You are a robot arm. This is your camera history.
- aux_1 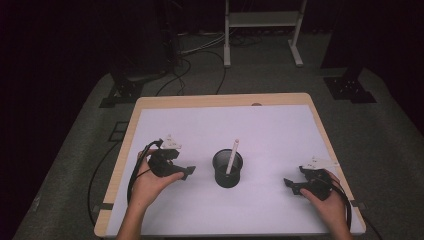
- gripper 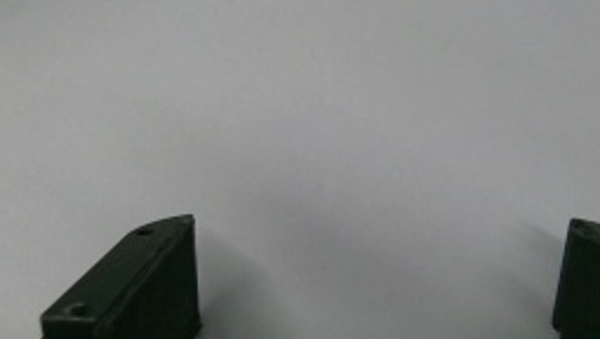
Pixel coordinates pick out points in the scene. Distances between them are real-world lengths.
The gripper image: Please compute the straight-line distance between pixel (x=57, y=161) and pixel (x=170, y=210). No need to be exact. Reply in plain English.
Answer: I'd say 3 centimeters.
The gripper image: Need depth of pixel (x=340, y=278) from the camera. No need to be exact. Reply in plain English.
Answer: 11 centimeters.
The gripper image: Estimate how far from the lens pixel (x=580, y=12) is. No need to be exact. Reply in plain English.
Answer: 15 centimeters, roughly.
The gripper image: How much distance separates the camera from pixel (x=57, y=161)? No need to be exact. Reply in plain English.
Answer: Around 13 centimeters.
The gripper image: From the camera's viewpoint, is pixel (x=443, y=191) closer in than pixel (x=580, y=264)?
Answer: no
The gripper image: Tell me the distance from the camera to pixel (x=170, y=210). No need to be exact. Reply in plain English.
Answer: Estimated at 12 centimeters.
